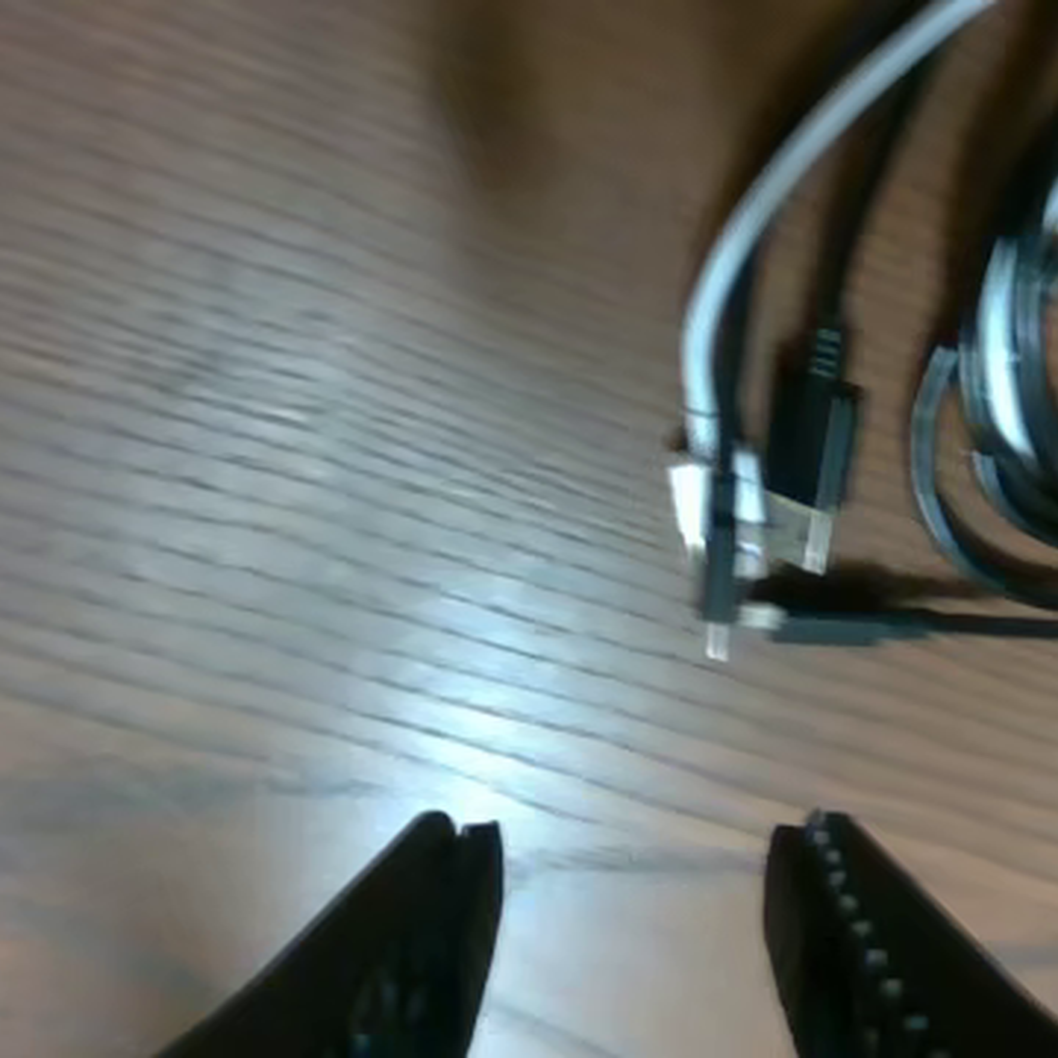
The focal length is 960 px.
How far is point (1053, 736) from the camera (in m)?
0.205
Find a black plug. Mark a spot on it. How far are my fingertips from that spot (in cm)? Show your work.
Where the fingertips would meet: at (625, 868), depth: about 9.5 cm
Black plug: at (815, 398), depth: about 15.6 cm
Forward = object depth - fingertip depth = 15.6 - 9.5 = 6.1 cm
Right of the fingertips: about 3.0 cm
Down from the fingertips: about -5.5 cm
Straight-line distance = sqrt(forward^2 + right^2 + down^2) = sqrt(6.1^2 + 3.0^2 + (-5.5)^2) = 8.7 cm
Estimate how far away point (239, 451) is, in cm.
15.6
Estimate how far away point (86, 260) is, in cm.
14.1
